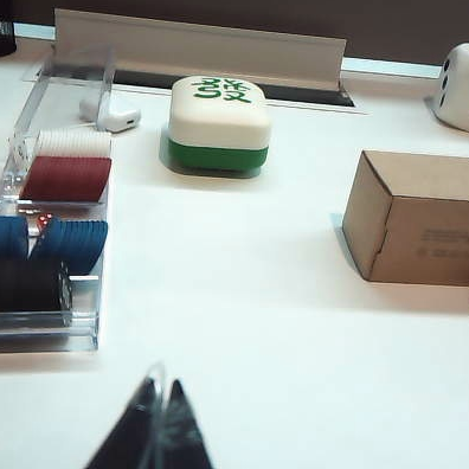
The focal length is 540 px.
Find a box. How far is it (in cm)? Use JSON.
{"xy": [430, 219], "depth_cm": 33.8}
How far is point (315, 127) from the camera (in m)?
0.572
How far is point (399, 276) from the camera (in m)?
0.359
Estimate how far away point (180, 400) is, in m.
0.267
